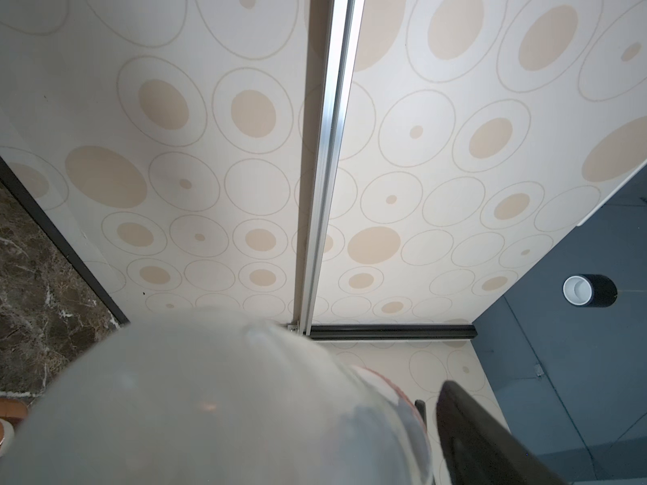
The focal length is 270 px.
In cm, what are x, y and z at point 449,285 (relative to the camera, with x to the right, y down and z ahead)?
(30.5, 9.9, 66.6)

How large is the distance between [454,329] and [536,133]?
1.859 feet

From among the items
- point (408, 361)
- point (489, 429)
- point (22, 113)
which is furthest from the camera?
point (408, 361)

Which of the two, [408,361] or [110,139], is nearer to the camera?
[110,139]

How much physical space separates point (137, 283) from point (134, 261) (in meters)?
0.069

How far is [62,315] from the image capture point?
0.435m

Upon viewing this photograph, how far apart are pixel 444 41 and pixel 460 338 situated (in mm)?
738

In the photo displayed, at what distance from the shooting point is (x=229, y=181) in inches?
16.67

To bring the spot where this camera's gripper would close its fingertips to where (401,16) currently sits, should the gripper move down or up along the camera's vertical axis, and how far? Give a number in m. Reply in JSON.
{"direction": "up", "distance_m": 0.276}

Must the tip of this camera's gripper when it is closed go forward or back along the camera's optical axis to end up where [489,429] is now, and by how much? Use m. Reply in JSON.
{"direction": "back", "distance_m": 0.023}

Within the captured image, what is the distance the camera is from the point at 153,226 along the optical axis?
475mm

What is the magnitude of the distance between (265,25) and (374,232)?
1.125 feet

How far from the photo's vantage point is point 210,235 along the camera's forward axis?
1.636 ft

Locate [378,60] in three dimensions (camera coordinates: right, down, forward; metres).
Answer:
(0.063, -0.199, 0.317)

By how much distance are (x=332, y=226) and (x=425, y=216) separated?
0.170 m

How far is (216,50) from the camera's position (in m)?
0.302

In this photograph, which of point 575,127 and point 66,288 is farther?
point 66,288

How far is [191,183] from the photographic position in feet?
1.383

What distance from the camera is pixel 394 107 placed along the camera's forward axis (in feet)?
1.173

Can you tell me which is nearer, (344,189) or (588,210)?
(344,189)

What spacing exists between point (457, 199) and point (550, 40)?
8.55 inches

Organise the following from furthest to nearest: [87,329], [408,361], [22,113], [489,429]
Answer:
[408,361], [87,329], [22,113], [489,429]

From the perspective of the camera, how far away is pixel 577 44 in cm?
32.2

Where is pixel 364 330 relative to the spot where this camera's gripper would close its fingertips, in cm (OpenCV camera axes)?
(11.9, 18.0, 67.2)

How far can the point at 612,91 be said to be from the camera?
36.4 centimetres

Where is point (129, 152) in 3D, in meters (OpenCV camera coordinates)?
(-0.275, -0.119, 0.377)

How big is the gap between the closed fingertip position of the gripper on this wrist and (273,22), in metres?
0.337
